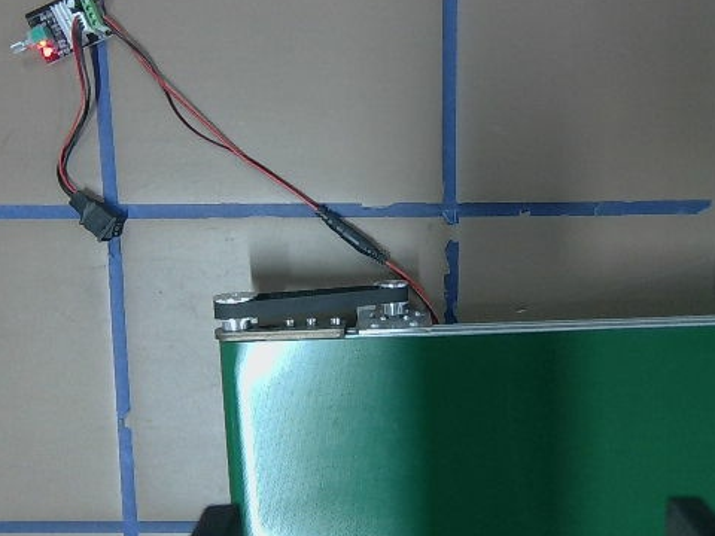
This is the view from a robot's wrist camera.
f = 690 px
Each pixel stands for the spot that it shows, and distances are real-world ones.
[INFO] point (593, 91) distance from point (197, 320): 0.32 m
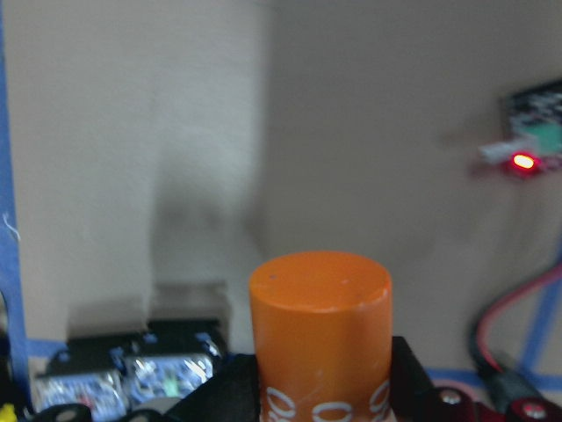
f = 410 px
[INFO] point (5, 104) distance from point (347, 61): 0.13 m
